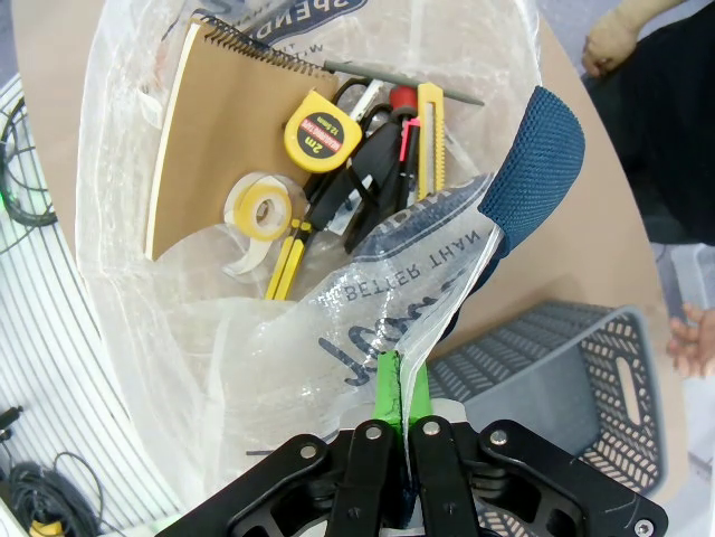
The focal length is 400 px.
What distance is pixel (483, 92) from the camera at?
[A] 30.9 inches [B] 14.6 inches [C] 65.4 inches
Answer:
[B]
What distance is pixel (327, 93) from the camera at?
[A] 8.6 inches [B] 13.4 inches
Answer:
[B]
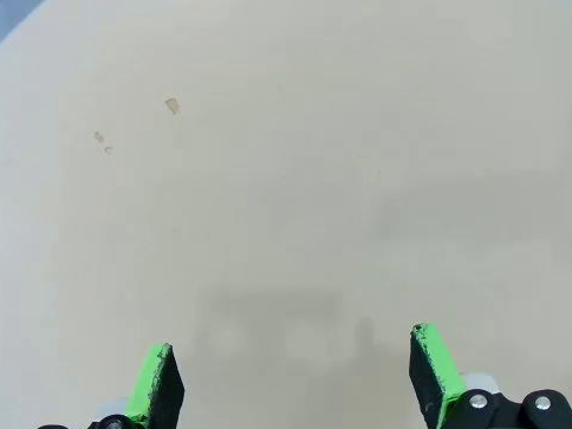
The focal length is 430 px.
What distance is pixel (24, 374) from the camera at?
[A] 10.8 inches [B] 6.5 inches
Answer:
[A]
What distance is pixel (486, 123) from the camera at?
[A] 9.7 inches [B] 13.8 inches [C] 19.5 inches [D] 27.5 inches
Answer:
[A]
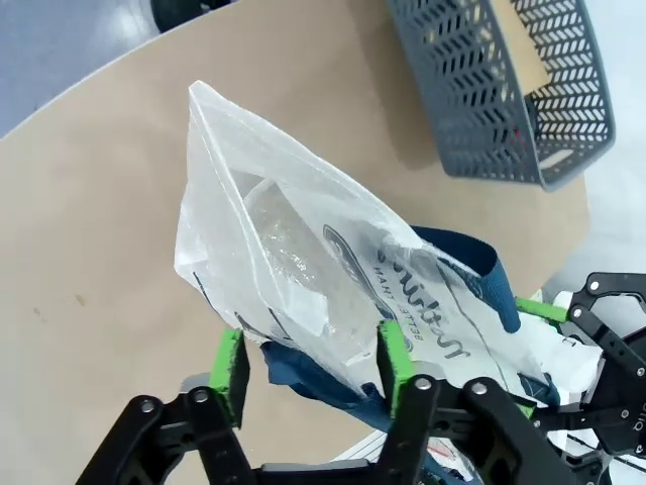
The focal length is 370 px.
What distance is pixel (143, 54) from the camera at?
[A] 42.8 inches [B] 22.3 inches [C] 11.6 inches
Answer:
[C]
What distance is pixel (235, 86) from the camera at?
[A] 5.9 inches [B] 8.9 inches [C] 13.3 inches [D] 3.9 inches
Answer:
[C]
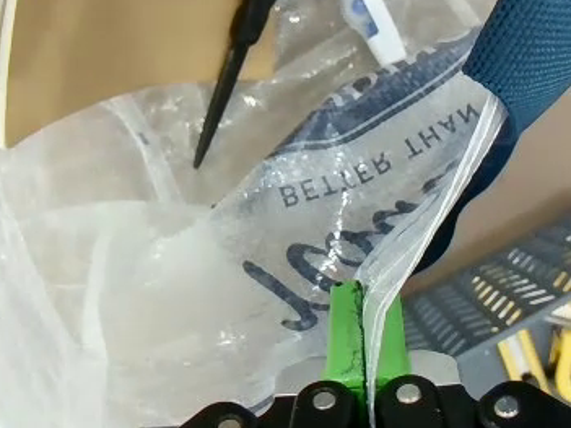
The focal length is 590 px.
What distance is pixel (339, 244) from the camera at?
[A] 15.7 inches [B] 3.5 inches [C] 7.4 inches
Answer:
[C]
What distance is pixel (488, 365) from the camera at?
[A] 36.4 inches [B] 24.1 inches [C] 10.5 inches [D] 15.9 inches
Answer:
[D]
